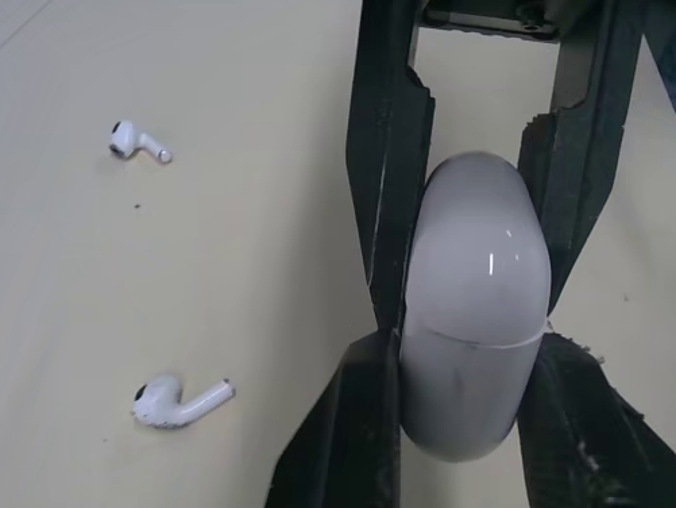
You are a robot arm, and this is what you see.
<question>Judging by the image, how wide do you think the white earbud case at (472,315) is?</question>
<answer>19 millimeters</answer>
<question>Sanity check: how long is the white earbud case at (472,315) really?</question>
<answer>51 millimeters</answer>
